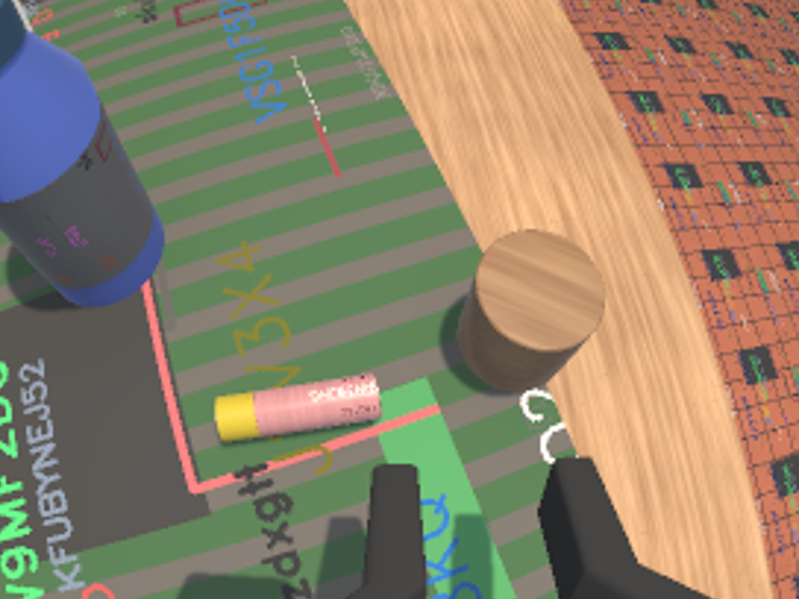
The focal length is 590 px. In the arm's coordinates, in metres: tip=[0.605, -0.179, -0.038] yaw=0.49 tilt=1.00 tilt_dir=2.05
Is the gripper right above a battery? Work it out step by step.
Battery: pixel (298, 406)
Where the gripper would land, going straight down: (444, 516)
Error right in the picture ≈ -0.044 m
Error up in the picture ≈ 0.032 m
Picture right, in the arm's axes = (cos(yaw), sin(yaw)) = (cos(0.49), sin(0.49)) = (0.882, 0.471)
Picture up, in the arm's axes = (-sin(yaw), cos(yaw)) = (-0.471, 0.882)
Move = error right × picture right + error up × picture up = -0.044 × (0.882, 0.471) + 0.032 × (-0.471, 0.882) = (-0.054, 0.007) m
Goal = tip + move = (0.605, -0.179) + (-0.054, 0.007) = (0.551, -0.172) m
Distance to move = √((-0.054)² + 0.007²) = 0.054 m
Lined up (within 0.02 m)? 0.054 ≥ 0.02, so no
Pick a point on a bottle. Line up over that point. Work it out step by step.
Bottle: pixel (36, 148)
Where the gripper would land, going straight down: (444, 516)
Error right in the picture ≈ -0.108 m
Error up in the picture ≈ 0.079 m
Picture right, in the arm's axes = (cos(yaw), sin(yaw)) = (cos(0.49), sin(0.49)) = (0.882, 0.471)
Picture up, in the arm's axes = (-sin(yaw), cos(yaw)) = (-0.471, 0.882)
Move = error right × picture right + error up × picture up = -0.108 × (0.882, 0.471) + 0.079 × (-0.471, 0.882) = (-0.132, 0.019) m
Goal = tip + move = (0.605, -0.179) + (-0.132, 0.019) = (0.473, -0.160) m
Distance to move = √((-0.132)² + 0.019²) = 0.133 m
Lined up already (within 0.02 m)? 0.133 ≥ 0.02, so no
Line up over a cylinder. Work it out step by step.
Cylinder: pixel (530, 309)
Where the gripper would land, going straight down: (444, 516)
Error right in the picture ≈ 0.022 m
Error up in the picture ≈ 0.052 m
Picture right, in the arm's axes = (cos(yaw), sin(yaw)) = (cos(0.49), sin(0.49)) = (0.882, 0.471)
Picture up, in the arm's axes = (-sin(yaw), cos(yaw)) = (-0.471, 0.882)
Move = error right × picture right + error up × picture up = 0.022 × (0.882, 0.471) + 0.052 × (-0.471, 0.882) = (-0.005, 0.056) m
Goal = tip + move = (0.605, -0.179) + (-0.005, 0.056) = (0.600, -0.123) m
Distance to move = √((-0.005)² + 0.056²) = 0.056 m
Lined up already (within 0.02 m)? 0.056 ≥ 0.02, so no
